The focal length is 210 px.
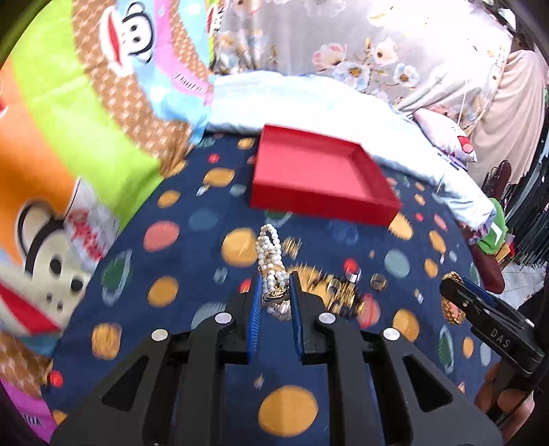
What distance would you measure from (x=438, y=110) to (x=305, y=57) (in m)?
0.876

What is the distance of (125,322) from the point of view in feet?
0.520

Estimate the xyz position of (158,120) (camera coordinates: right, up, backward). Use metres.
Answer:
(-0.244, 0.214, -0.356)

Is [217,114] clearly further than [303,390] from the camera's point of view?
Yes

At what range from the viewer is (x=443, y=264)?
29.6cm

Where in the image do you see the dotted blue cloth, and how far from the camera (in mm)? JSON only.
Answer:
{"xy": [192, 240], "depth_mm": 250}

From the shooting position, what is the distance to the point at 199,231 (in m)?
0.262

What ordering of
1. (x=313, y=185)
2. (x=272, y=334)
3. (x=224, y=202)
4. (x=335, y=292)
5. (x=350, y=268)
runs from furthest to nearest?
(x=313, y=185)
(x=224, y=202)
(x=350, y=268)
(x=335, y=292)
(x=272, y=334)

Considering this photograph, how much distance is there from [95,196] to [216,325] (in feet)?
0.768

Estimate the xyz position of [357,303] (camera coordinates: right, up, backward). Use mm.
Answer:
(100, -97, -228)

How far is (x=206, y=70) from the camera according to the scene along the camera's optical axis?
1.808 ft

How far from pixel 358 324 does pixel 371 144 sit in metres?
0.485

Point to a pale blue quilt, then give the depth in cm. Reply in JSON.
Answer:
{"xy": [309, 103], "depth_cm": 69.3}

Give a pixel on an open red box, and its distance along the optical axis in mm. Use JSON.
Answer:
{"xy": [319, 202], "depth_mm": 295}

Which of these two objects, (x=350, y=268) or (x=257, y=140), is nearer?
(x=350, y=268)

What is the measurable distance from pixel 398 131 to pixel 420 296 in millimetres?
823

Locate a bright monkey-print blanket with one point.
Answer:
(86,120)

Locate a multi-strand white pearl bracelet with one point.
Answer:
(269, 247)

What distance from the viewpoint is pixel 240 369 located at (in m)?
0.160

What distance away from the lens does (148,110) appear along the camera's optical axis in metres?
0.325

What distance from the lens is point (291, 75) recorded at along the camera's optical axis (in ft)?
3.249

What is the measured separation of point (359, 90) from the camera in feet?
3.284
